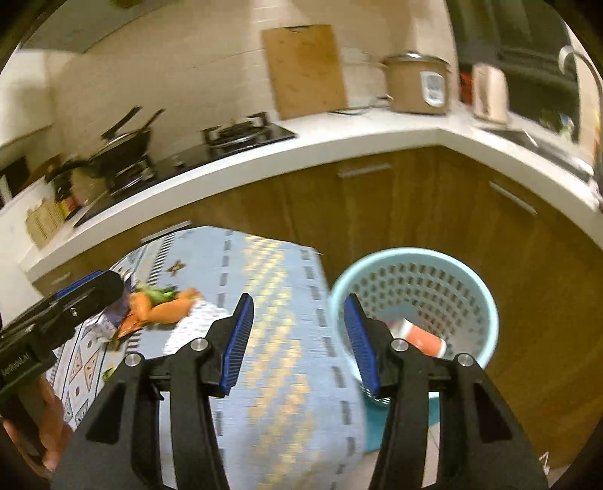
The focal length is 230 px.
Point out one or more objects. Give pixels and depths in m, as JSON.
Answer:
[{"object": "white counter", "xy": [339, 139], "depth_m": 0.458}, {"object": "tablecloth", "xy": [279, 377], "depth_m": 0.201}, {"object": "light blue perforated basket", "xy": [463, 271], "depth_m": 0.325}, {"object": "rice cooker", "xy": [416, 83], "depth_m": 0.572}]

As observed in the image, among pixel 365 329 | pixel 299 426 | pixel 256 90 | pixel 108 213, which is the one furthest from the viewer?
pixel 256 90

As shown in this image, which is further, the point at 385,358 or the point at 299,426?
the point at 299,426

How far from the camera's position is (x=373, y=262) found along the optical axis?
1.292ft

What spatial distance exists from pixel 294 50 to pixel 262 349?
3.455ft

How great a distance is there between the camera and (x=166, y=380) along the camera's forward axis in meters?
0.061

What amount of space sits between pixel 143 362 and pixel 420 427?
90mm

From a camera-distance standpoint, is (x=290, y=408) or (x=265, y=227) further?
(x=265, y=227)

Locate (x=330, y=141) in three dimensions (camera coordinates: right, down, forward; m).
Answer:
(0.063, -0.220, 0.455)

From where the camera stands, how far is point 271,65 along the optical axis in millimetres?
745

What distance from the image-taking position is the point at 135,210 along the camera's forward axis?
0.421 meters

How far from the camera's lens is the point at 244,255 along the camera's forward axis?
0.356 m

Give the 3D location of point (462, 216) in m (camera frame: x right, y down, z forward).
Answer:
(0.453, -0.079, 0.534)

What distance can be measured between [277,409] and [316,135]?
532 millimetres

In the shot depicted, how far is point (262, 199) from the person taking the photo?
509 mm

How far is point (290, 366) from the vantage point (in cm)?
21.0

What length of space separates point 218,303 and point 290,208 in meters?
0.313

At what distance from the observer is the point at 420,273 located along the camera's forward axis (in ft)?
1.307
